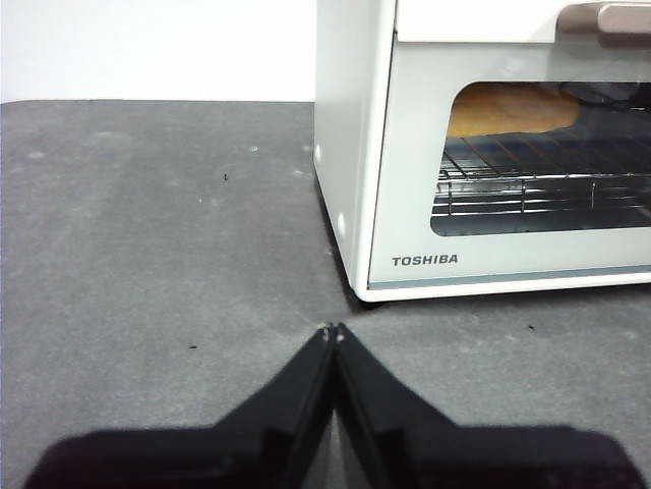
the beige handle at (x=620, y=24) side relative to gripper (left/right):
right
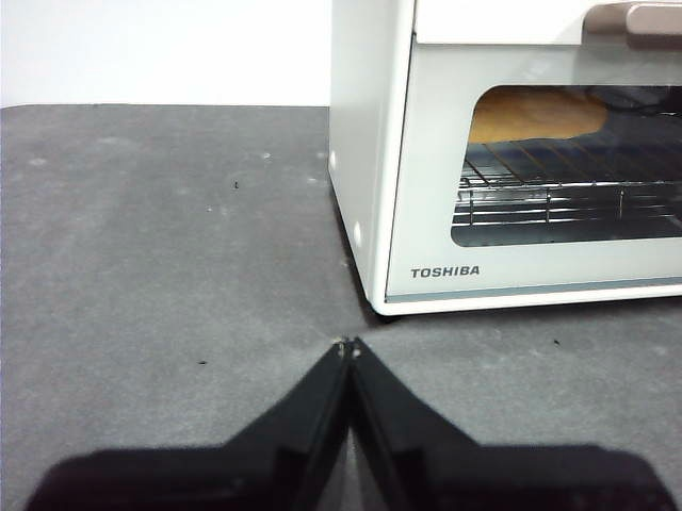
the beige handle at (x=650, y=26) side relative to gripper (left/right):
right
